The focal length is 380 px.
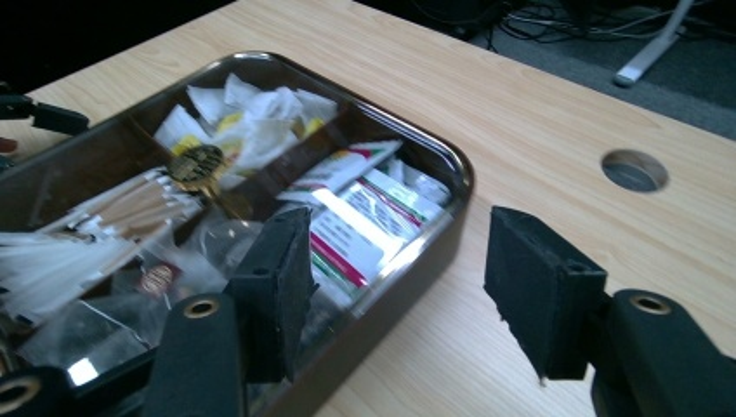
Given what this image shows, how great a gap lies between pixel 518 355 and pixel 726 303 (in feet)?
0.458

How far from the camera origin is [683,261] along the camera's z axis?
0.842 feet

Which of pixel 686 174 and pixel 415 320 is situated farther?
pixel 686 174

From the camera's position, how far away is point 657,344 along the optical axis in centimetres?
5.5

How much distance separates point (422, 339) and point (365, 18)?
42.5cm

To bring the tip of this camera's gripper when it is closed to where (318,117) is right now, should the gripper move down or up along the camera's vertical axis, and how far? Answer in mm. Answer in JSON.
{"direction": "up", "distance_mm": 81}

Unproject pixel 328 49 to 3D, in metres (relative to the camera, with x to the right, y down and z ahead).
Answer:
(-0.046, -0.191, 0.453)

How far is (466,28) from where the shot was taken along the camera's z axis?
5.467ft

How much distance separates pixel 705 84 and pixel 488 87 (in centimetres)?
155.3

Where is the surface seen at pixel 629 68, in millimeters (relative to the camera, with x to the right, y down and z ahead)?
(1007, -537, 1439)

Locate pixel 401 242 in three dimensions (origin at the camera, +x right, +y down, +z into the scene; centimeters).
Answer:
(2.0, 1.9, 21.5)

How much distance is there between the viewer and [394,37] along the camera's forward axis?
1.513 feet

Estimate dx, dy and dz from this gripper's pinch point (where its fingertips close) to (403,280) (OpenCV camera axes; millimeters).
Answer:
(10, 32, 88)

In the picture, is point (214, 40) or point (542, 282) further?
point (214, 40)

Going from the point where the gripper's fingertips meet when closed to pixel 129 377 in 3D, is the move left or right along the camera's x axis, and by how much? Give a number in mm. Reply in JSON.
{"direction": "left", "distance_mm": 47}

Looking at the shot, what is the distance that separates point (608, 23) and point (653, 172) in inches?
72.11

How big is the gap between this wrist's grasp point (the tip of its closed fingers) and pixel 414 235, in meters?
0.106

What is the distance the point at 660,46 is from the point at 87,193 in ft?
6.451

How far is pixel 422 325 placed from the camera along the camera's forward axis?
0.238m

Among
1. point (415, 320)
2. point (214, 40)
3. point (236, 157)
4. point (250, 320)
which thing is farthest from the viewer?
point (214, 40)

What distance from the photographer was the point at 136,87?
0.425 m

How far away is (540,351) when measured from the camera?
7.5cm

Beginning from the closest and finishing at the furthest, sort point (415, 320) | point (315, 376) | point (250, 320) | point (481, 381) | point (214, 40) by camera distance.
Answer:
point (250, 320), point (315, 376), point (481, 381), point (415, 320), point (214, 40)

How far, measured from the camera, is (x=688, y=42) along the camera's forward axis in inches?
61.90

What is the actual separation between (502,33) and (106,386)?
6.457ft

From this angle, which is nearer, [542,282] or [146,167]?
[542,282]

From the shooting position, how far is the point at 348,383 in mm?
220
